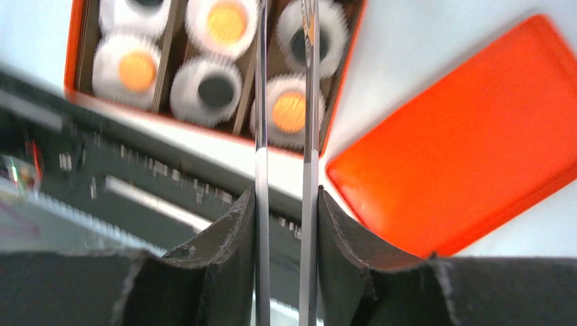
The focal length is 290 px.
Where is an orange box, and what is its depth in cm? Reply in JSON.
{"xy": [85, 35], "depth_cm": 34.9}
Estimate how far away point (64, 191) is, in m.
0.424
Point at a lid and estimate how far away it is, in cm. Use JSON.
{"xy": [467, 156], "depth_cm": 38.3}
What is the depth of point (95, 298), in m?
0.030
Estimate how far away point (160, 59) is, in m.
0.345
